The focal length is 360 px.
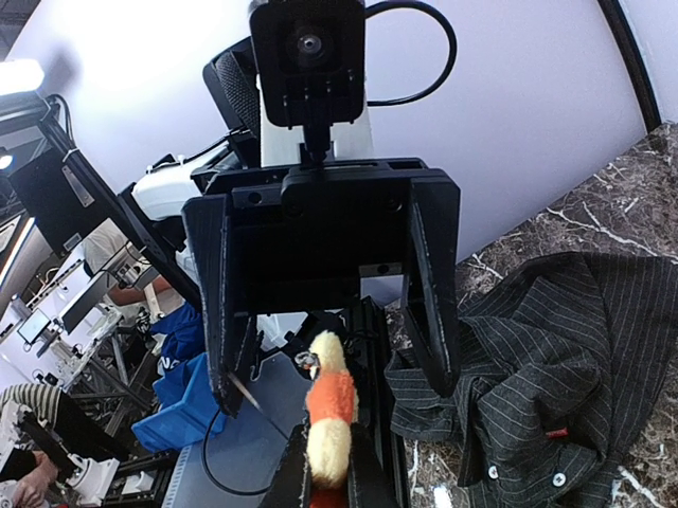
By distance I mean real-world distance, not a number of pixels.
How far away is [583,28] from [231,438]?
102.9cm

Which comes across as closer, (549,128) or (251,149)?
(251,149)

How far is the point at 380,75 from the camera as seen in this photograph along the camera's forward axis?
1.733 feet

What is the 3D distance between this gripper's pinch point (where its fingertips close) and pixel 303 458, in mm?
22

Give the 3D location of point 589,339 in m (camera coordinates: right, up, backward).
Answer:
(0.264, -0.086, -0.297)

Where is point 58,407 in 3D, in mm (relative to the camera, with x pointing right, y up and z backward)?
(-2006, -1136, -2003)

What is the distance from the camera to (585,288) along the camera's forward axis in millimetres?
354

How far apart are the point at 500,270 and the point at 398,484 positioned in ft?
1.165

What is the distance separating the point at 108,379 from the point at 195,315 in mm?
3003

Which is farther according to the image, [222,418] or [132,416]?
[132,416]

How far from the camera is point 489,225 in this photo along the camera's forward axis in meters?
0.608

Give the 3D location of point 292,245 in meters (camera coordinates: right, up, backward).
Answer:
(-0.016, 0.004, -0.163)

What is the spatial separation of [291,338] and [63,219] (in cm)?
62.5

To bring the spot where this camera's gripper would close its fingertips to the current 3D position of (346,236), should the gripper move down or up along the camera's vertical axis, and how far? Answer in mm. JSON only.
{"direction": "up", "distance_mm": 60}

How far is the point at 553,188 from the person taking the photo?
569 mm

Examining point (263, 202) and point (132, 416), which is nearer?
point (263, 202)

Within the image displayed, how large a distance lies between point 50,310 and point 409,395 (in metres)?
3.753

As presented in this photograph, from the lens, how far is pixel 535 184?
1.870 feet

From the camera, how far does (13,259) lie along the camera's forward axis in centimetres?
386.5

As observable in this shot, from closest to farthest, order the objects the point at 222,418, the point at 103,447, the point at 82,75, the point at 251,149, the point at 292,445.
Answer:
the point at 292,445, the point at 251,149, the point at 82,75, the point at 222,418, the point at 103,447

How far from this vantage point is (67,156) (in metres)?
0.573

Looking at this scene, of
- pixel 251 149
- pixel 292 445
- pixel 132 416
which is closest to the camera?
pixel 292 445

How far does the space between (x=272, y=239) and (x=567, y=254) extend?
1.258ft

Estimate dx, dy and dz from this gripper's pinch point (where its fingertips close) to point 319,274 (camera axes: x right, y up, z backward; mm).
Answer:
(-5, 42, -78)

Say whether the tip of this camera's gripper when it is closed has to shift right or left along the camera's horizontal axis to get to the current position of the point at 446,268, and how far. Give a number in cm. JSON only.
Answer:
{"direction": "right", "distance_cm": 4.1}

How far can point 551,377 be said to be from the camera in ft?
0.710

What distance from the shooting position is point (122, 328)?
10.566 ft
